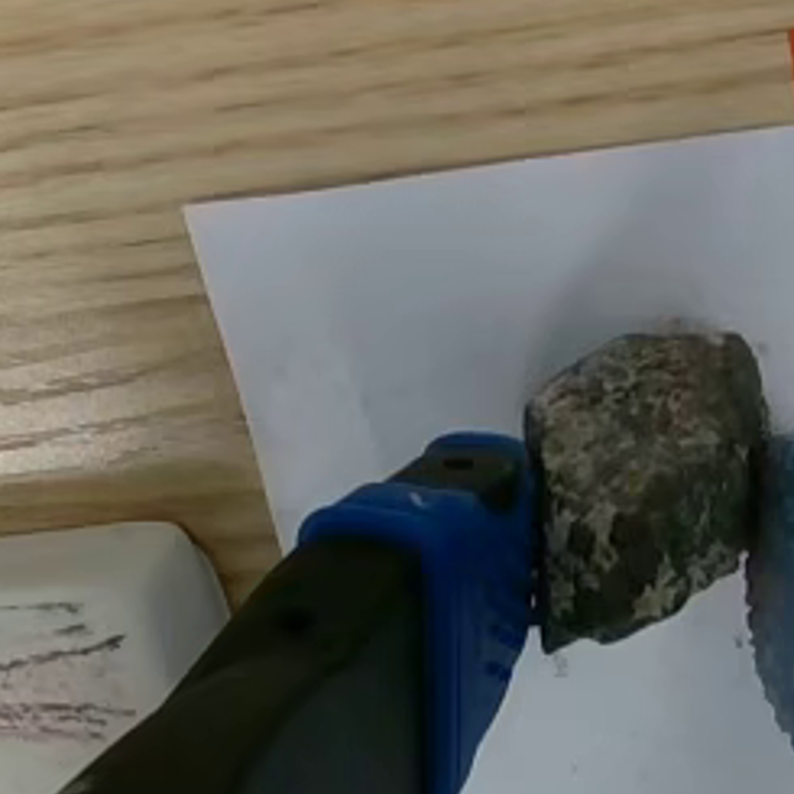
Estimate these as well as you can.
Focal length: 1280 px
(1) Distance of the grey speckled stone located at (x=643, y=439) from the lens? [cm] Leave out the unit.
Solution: 12.0
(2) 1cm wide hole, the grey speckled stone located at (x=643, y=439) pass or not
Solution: No.
